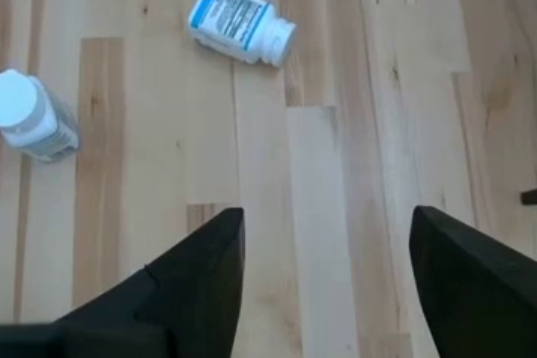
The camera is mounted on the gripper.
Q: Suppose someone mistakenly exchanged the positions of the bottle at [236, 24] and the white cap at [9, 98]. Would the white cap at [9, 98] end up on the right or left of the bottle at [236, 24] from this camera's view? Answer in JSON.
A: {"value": "right"}
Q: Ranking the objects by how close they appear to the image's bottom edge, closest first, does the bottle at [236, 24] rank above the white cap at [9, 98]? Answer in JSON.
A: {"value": "no"}
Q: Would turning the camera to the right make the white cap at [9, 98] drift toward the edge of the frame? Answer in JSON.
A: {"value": "yes"}
